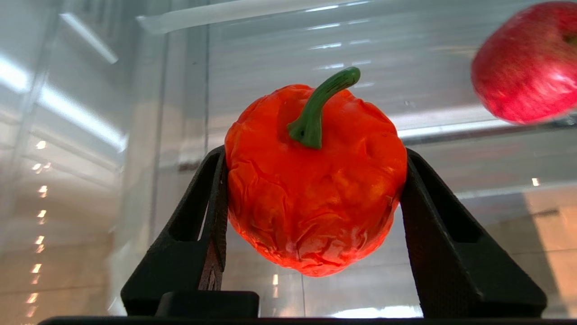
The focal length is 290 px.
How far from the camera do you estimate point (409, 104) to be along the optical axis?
0.882 feet

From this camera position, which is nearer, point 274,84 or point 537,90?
point 537,90

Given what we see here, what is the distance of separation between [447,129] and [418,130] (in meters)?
0.03

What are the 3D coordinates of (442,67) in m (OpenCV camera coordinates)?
(0.138, -0.084, 0.261)

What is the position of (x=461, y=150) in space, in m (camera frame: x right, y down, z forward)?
(0.178, -0.012, 0.301)

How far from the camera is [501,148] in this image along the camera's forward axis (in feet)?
0.98

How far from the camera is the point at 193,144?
11.42 inches

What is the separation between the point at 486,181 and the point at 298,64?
21.8 cm

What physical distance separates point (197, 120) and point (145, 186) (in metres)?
0.10

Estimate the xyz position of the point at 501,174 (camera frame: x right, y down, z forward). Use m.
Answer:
(0.213, 0.014, 0.290)

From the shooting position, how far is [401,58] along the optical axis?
26.3 cm

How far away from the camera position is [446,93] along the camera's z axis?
0.869 feet

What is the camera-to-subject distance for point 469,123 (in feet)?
0.96

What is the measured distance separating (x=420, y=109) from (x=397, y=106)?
2.2cm

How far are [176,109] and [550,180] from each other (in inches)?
14.45

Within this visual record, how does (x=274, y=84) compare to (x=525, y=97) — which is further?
(x=274, y=84)

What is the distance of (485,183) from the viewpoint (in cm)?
28.9

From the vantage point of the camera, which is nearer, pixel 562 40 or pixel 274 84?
pixel 562 40

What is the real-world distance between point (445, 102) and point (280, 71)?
153 millimetres

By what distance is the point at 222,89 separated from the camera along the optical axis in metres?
0.28

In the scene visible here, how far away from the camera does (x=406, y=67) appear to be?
26.4cm
